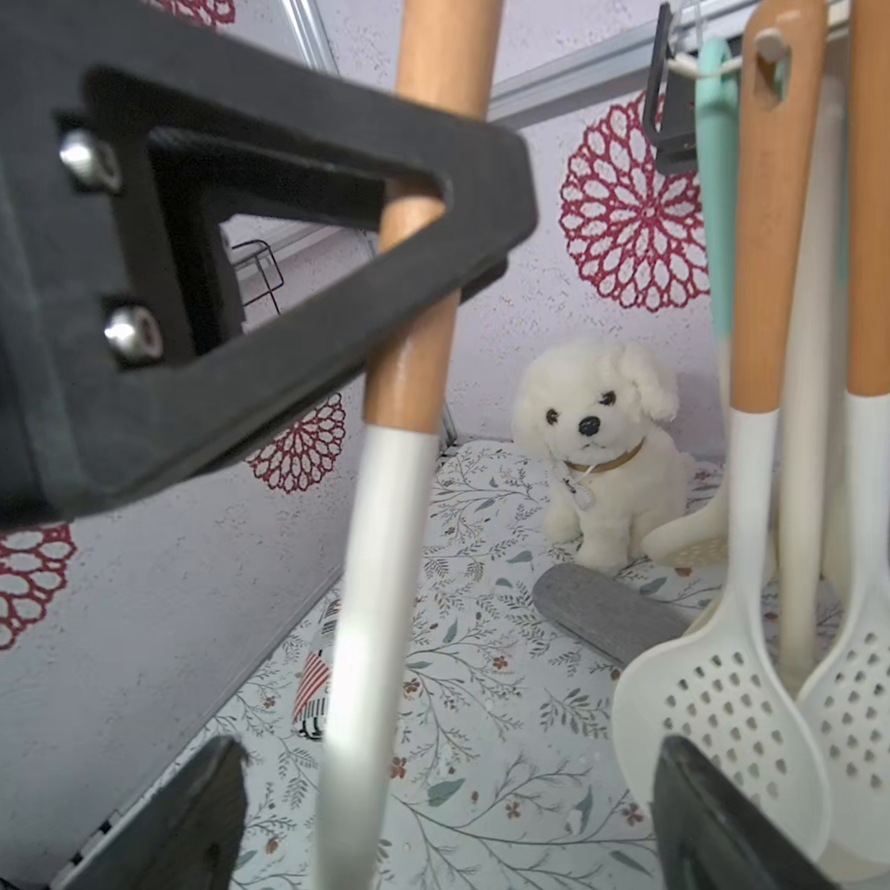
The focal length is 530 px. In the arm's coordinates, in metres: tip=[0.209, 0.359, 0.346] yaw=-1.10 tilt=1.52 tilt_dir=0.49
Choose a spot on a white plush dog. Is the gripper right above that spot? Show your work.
White plush dog: at (599, 391)
Where the gripper would land: below the picture
Gap right in the picture ≈ 0.092 m
Gap up in the picture ≈ 0.391 m
Picture right, in the arm's axes = (cos(yaw), sin(yaw)) = (cos(-1.10), sin(-1.10)) = (0.454, -0.891)
Picture up, in the arm's axes = (-sin(yaw), cos(yaw)) = (0.891, 0.454)
Move = gap right × picture right + gap up × picture up = 0.092 × (0.454, -0.891) + 0.391 × (0.891, 0.454) = (0.390, 0.096) m
Goal = tip + move = (0.209, 0.359) + (0.390, 0.096) = (0.599, 0.455) m
Length of the move = √(0.390² + 0.096²) = 0.402 m
Lined up (within 0.02 m)? 0.402 ≥ 0.02, so no
